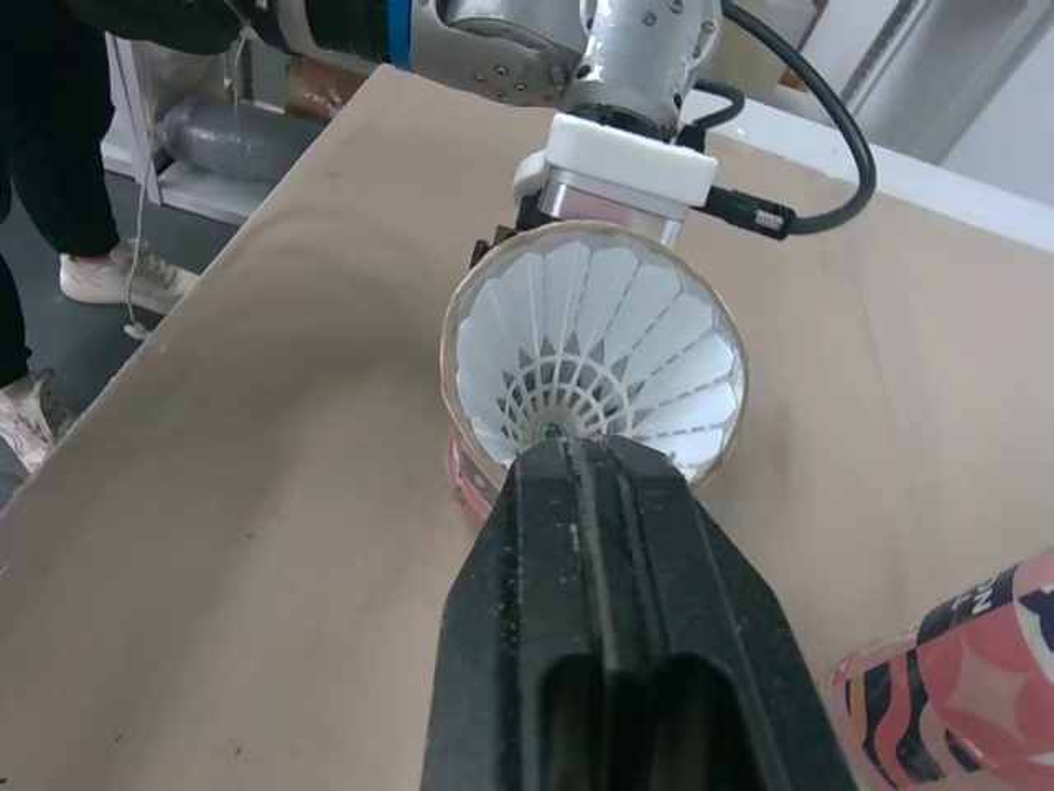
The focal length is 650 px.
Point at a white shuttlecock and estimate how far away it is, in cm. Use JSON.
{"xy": [595, 355], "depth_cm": 17.6}
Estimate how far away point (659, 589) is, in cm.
6.1
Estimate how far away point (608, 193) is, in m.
0.195
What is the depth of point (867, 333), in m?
0.419
